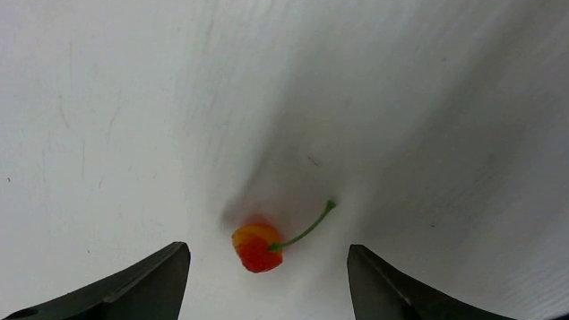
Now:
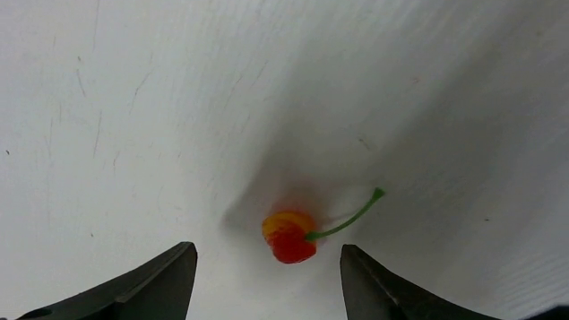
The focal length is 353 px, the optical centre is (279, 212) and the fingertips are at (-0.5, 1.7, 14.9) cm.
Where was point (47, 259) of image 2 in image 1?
[50, 274]
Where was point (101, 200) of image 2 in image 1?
[94, 219]
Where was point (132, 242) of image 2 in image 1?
[124, 256]
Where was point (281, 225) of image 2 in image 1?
[245, 237]
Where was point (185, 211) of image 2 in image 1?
[167, 227]
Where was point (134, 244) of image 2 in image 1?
[127, 258]
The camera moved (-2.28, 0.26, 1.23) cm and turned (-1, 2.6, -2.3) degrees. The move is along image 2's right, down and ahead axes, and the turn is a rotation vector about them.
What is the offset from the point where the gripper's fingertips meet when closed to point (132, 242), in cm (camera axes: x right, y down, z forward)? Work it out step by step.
In image 1: (124, 256)
Lens distortion: small
Corrected for the turn = (124, 256) rotated by (1, -2.6, 2.3) degrees = (103, 244)
Disparity in x = 103 - 132 = -29 px
Pixels from centre = 103 - 279 = -176 px
Depth = (focal length * move right - pixels from centre * move ahead) / disparity = (353 * (-2.28) - (-176) * 1.23) / (-29) = (-804.84 - (-216.48)) / (-29) = -588.36 / (-29) = 20.3 cm
Right of the camera = (x - centre x) * depth / focal length = (132 - 279) * 20.3 / 353 = -8.5 cm
Down from the camera = (y - centre y) * depth / focal length = (242 - 212) * 20.3 / 353 = 1.7 cm
Offset = (right, down, depth) - fingertips = (-8.5, 1.7, 20.3) - (-0.5, 1.7, 14.9) = (-8.0, 0.0, 5.4) cm
Between the fingers? no
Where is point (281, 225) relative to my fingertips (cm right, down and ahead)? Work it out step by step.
In image 1: (245, 237)
Lens distortion: small
Corrected for the turn = (245, 237) rotated by (1, -2.6, 2.3) degrees = (228, 229)
Disparity in x = 228 - 281 = -53 px
Pixels from centre = 228 - 279 = -51 px
Depth = (focal length * move right - pixels from centre * move ahead) / disparity = (353 * (-2.28) - (-51) * 1.23) / (-53) = (-804.84 - (-62.73)) / (-53) = -742.11 / (-53) = 14.0 cm
Right of the camera = (x - centre x) * depth / focal length = (281 - 279) * 14.0 / 353 = 0.1 cm
Down from the camera = (y - centre y) * depth / focal length = (225 - 212) * 14.0 / 353 = 0.5 cm
Offset = (right, down, depth) - fingertips = (0.1, 0.5, 14.0) - (-0.5, 1.7, 14.9) = (0.6, -1.2, -0.9) cm
Between the fingers? maybe
